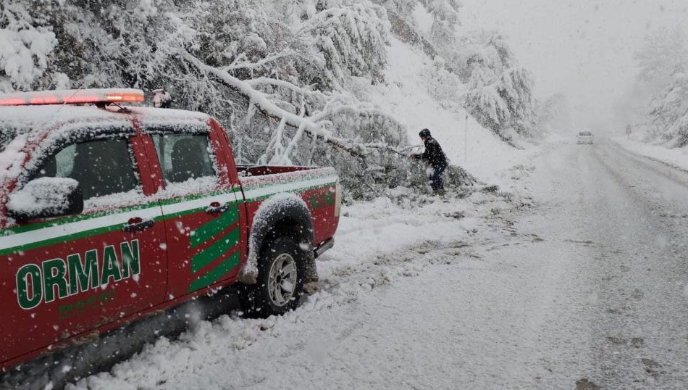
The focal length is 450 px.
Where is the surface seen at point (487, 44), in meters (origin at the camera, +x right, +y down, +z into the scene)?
(13.02, -13.67, 40.48)

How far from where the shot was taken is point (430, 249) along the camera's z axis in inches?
271

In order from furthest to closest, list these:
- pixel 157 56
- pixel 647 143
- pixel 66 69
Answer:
pixel 647 143 > pixel 157 56 > pixel 66 69

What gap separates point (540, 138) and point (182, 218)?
53.6 meters

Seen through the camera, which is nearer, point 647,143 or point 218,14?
point 218,14

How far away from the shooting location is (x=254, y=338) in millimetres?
3918

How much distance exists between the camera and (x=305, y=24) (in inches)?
449

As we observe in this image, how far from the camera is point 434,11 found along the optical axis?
4595 cm

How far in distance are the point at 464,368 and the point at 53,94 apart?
3553 mm

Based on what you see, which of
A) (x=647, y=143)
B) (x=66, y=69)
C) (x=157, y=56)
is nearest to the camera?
(x=66, y=69)

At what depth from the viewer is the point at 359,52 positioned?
11920 mm

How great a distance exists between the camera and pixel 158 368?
3341mm

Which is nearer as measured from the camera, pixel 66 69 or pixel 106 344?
pixel 106 344

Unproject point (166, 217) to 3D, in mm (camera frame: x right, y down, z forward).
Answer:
(-1283, 164, 3226)

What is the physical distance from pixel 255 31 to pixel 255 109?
1.66 m

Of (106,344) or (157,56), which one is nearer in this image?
(106,344)

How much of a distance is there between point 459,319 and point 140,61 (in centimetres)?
696

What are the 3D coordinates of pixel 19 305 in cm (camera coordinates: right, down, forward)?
(-172, 58, 237)

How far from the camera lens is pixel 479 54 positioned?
38.7 meters

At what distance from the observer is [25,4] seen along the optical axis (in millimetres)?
5750

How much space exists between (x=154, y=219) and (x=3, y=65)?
13.1 ft

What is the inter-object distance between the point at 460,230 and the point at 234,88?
18.5ft

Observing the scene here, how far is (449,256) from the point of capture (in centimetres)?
653
